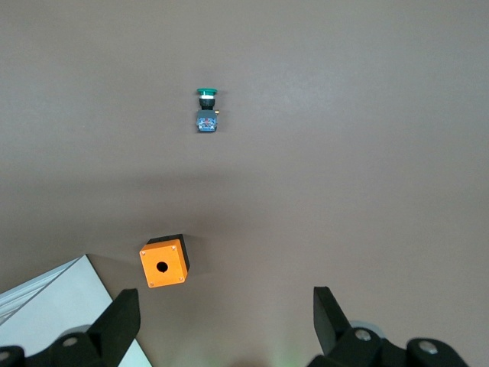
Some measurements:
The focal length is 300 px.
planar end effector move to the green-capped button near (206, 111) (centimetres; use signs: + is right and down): [-5.9, -15.1]
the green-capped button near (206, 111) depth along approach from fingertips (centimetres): 40.8
